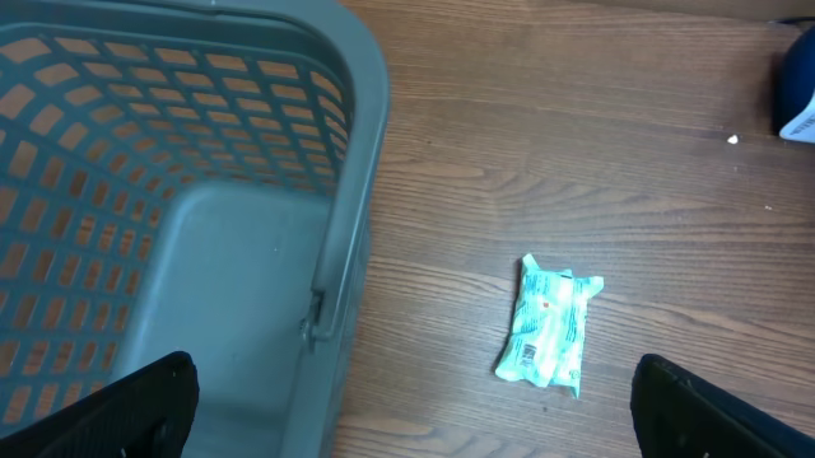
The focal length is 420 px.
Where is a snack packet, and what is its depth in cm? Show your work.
Location: (541, 358)
Opposite edges: (536, 384), (564, 271)
Apparent size = √((564 − 536)² + (384 − 271)²) = 116 px
Actual size ≈ 11.7 cm
Distance from the camera = focal length × actual size ÷ apparent size = 420 × 11.7 ÷ 116 = 42.4 cm
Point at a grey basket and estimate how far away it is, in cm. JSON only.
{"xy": [194, 110], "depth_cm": 32.1}
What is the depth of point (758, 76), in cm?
49.2
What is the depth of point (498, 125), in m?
0.496
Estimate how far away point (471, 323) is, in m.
0.438
